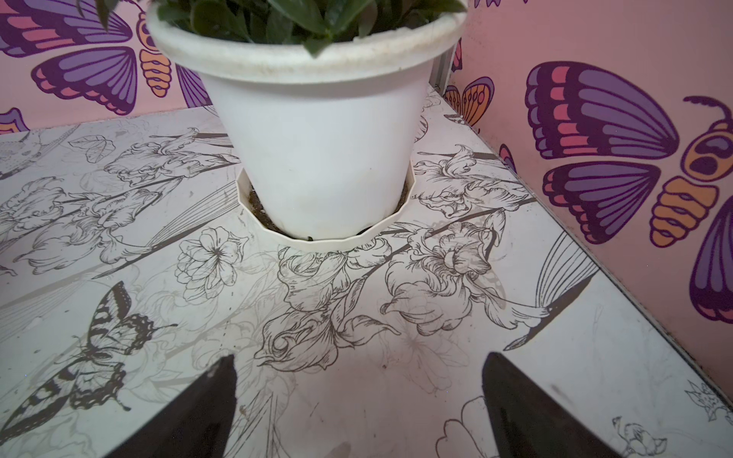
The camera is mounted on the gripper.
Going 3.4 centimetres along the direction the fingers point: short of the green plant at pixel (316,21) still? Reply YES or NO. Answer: YES.
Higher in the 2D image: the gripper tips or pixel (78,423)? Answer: The gripper tips.
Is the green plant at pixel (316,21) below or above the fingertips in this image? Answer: Above.
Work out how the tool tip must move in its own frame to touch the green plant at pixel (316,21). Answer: Left 1.8 centimetres, up 10.9 centimetres, forward 5.5 centimetres.
